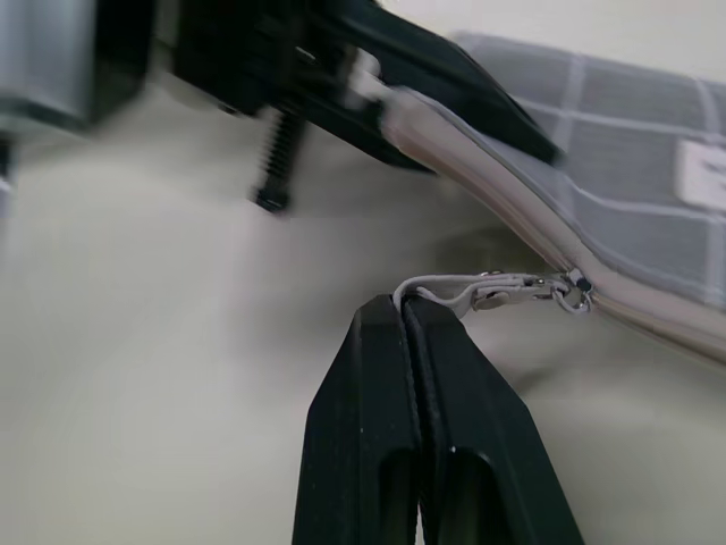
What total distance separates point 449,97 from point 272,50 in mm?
46

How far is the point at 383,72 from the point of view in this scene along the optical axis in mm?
115

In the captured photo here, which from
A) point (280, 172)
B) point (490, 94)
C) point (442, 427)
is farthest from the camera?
point (280, 172)

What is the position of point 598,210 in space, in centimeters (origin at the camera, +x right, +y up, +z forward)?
(6.6, 1.7, 12.2)

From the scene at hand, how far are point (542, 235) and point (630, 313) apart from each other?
2.8cm

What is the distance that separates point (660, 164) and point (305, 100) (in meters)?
0.111

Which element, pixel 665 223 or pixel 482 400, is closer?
pixel 482 400

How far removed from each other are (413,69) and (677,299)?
0.086 meters

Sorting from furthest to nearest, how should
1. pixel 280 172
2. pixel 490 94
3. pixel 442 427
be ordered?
pixel 280 172, pixel 490 94, pixel 442 427

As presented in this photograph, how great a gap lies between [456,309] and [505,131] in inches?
1.95

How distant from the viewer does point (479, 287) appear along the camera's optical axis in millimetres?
110

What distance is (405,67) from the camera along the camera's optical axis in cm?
11.4

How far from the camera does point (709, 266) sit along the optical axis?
11.5 cm

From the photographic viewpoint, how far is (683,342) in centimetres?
10.7

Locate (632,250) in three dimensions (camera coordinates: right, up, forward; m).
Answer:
(0.071, 0.006, 0.114)

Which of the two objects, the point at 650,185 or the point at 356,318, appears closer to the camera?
the point at 356,318

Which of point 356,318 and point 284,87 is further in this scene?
point 284,87

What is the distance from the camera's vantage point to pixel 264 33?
106 millimetres

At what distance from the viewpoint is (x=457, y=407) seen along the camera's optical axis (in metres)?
0.061

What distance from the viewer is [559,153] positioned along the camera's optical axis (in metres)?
0.126

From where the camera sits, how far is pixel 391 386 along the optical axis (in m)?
0.064

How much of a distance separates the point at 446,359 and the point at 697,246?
0.314 feet

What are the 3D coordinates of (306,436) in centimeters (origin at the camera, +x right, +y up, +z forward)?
(-0.7, -2.2, 6.0)
